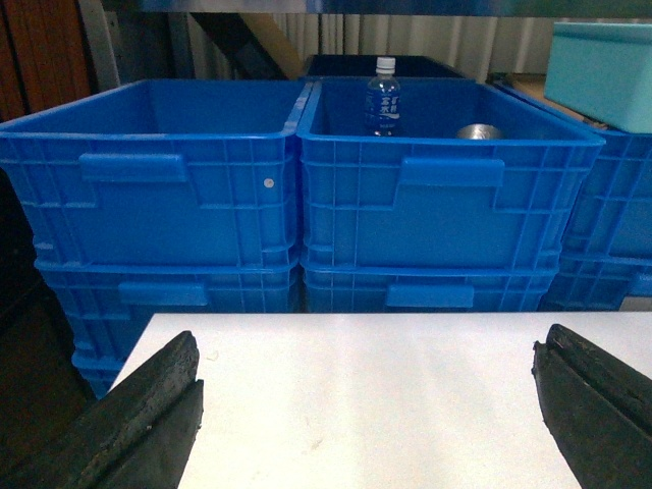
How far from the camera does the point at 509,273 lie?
483mm

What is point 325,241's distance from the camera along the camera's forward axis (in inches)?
18.55

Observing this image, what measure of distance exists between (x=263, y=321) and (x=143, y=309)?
0.16 metres

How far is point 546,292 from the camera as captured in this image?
552 mm

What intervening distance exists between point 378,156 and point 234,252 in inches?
7.56

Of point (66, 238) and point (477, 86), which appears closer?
point (66, 238)

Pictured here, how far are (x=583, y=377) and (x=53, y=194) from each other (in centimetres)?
50.5

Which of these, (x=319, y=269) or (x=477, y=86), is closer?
(x=319, y=269)

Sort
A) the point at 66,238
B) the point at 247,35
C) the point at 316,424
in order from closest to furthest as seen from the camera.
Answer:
the point at 316,424
the point at 66,238
the point at 247,35

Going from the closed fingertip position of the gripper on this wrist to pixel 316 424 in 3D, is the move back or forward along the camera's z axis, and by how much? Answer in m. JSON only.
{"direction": "forward", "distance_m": 0.264}

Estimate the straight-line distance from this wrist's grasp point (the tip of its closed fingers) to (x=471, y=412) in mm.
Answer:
324

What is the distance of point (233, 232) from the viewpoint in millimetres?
456

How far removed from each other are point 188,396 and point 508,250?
44.6 centimetres

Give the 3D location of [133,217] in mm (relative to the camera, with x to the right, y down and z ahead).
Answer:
(-218, -39, 446)

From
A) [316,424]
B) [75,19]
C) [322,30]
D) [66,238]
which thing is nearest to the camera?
[316,424]

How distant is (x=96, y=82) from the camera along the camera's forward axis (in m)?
0.74

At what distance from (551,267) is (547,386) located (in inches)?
17.44

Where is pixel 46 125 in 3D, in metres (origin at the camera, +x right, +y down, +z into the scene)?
(-0.337, -0.149, 0.479)

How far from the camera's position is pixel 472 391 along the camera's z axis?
0.40 meters

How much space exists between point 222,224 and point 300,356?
165 millimetres

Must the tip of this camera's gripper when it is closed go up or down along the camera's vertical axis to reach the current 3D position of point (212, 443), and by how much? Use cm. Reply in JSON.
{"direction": "down", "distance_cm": 13.9}

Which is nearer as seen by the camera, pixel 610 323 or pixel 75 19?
pixel 610 323

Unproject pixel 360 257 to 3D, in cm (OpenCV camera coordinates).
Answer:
(2.9, 0.4, 48.0)

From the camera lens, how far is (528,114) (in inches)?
22.37

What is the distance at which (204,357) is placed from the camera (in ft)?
1.42

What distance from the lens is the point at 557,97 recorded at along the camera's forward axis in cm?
58.3

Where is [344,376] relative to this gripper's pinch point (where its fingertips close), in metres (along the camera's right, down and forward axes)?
(0.001, 0.101, 0.312)
